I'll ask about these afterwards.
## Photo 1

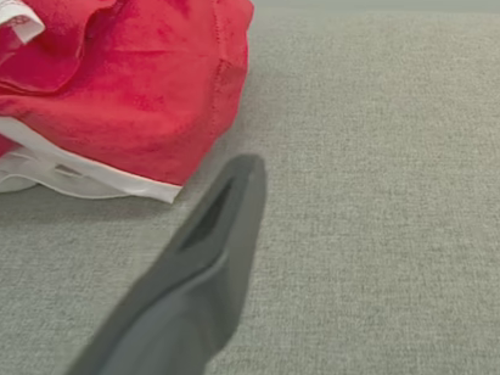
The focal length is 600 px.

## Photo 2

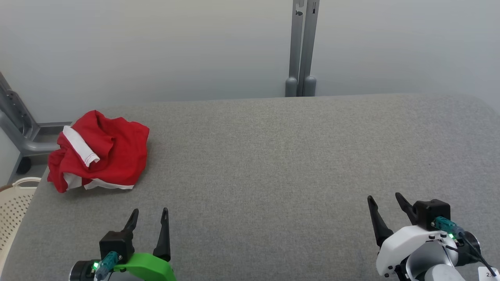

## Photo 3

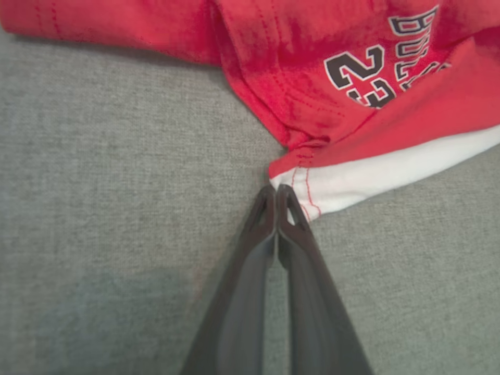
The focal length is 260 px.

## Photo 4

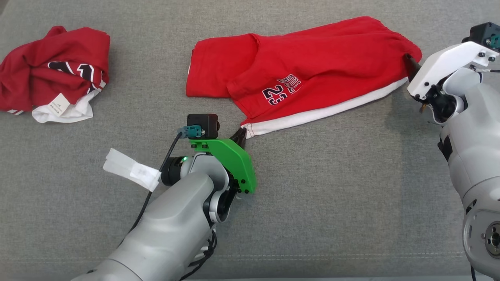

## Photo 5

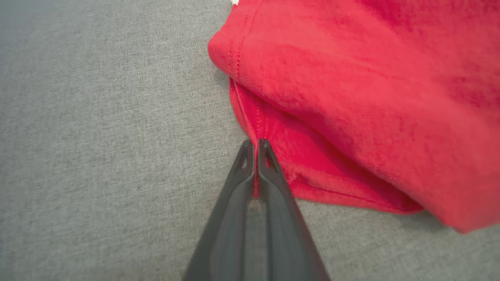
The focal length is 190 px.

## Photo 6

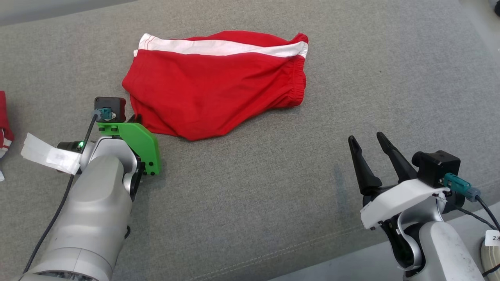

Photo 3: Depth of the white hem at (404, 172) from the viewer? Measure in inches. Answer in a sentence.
The camera's distance to the white hem at (404, 172) comes out to 4.8 inches.
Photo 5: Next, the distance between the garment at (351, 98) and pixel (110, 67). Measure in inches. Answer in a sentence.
Measured point to point, the garment at (351, 98) and pixel (110, 67) are 5.9 inches apart.
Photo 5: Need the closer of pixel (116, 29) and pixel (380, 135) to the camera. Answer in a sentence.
Comparing how far pixel (116, 29) and pixel (380, 135) are from the camera, the nearer is pixel (380, 135).
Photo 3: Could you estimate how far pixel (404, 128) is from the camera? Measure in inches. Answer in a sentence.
Measured from the camera, pixel (404, 128) is 4.6 inches away.
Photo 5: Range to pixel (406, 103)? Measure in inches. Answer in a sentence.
The scene depth at pixel (406, 103) is 3.3 inches.
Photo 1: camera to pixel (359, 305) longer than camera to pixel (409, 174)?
no
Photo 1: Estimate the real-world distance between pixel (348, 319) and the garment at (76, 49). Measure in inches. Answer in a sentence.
Pixel (348, 319) and the garment at (76, 49) sit about 6.7 inches from each other.
